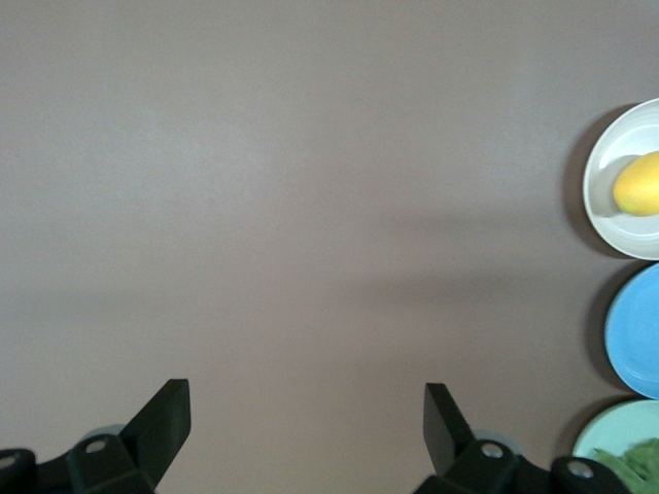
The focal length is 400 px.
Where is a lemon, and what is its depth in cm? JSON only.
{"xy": [636, 182], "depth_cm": 45.4}
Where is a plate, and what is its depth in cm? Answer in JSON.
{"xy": [630, 138], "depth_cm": 48.9}
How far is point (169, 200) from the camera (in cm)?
50.3
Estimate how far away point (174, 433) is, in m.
0.137
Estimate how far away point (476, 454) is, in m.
0.103
